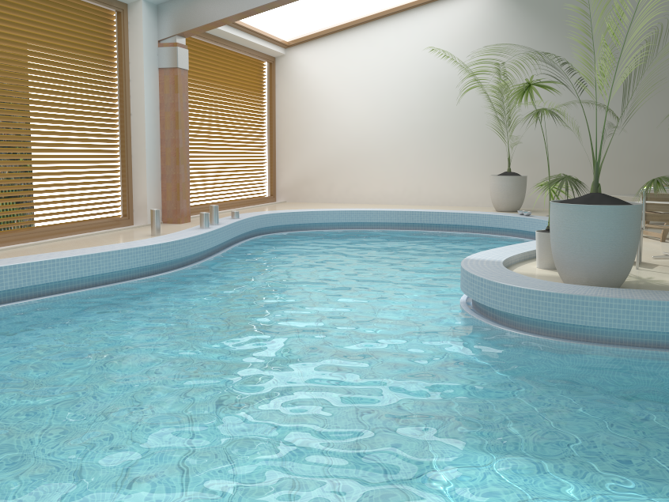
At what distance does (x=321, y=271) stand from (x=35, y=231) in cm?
330

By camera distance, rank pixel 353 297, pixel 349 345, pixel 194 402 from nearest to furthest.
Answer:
pixel 194 402, pixel 349 345, pixel 353 297

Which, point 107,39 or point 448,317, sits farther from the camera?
point 107,39

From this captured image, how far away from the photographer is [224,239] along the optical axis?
9.06 meters

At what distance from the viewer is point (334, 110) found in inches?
562

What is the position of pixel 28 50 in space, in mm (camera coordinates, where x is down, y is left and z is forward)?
(-2295, 3504, 8028)

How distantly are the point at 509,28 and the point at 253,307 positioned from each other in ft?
31.2

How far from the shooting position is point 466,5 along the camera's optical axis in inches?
522

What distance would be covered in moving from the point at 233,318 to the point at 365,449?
2551mm

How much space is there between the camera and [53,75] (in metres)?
8.49

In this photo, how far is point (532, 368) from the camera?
413 cm

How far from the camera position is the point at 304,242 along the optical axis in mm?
10092

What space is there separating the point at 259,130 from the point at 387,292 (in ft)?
29.1

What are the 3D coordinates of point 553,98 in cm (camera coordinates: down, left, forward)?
(-286, -411, 1300)

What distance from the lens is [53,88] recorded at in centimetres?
853

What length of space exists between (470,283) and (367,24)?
379 inches

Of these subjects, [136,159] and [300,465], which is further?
[136,159]

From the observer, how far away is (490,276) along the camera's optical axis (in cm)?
531

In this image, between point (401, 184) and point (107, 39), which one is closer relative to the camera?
point (107, 39)

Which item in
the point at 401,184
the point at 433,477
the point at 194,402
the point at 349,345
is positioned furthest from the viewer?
the point at 401,184

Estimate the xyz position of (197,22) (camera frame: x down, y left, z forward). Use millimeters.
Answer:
(-3139, 1884, 9574)

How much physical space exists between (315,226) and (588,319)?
7403 millimetres

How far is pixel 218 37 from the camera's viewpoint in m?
12.0
